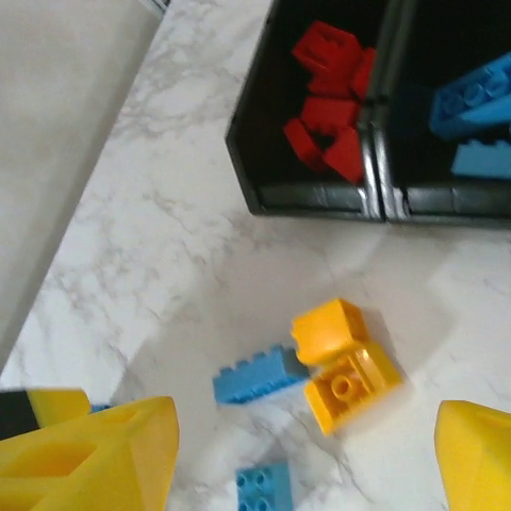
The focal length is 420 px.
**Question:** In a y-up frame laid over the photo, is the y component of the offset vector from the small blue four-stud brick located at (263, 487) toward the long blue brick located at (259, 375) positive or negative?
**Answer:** positive

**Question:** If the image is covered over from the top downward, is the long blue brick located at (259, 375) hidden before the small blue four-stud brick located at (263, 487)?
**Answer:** yes

